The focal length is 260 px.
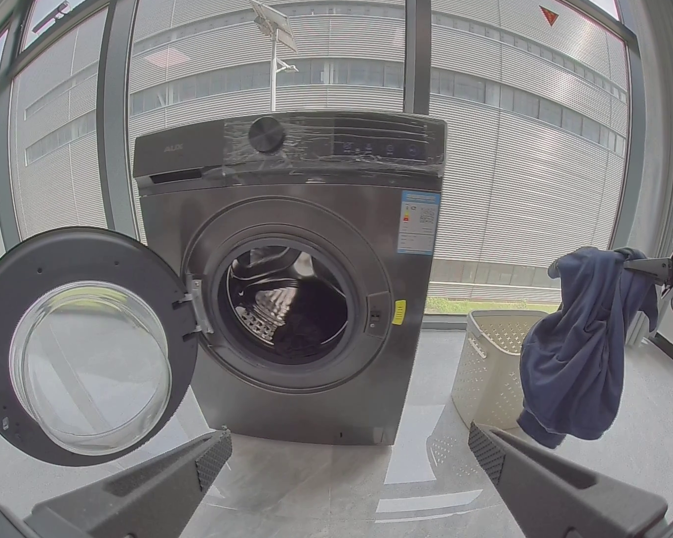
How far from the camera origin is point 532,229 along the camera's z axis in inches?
46.16

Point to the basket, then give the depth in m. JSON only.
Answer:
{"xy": [492, 371], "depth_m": 0.595}

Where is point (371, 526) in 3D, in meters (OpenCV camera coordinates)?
(0.080, 0.613, 0.422)

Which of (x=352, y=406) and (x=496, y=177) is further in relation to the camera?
(x=496, y=177)

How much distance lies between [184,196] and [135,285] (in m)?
0.184

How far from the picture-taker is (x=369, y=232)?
0.445 m

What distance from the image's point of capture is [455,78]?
951mm

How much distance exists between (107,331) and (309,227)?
1.299 feet

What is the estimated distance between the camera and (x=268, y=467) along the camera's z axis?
58.0 centimetres

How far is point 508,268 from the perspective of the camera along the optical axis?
1.257 metres

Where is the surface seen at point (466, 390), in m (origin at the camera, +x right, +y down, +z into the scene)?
(0.428, 0.389, 0.716)

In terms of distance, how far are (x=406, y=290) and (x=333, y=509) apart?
57.6 centimetres

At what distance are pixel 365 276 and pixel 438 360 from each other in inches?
31.82

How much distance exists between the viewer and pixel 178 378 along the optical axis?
46.9 cm

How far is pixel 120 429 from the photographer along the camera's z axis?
333mm

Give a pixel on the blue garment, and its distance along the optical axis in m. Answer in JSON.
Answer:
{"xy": [576, 359], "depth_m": 0.266}

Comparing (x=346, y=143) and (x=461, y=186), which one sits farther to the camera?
(x=461, y=186)

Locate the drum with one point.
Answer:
(287,306)

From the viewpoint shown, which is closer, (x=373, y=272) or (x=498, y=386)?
(x=373, y=272)

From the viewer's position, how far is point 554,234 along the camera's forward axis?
1.170m
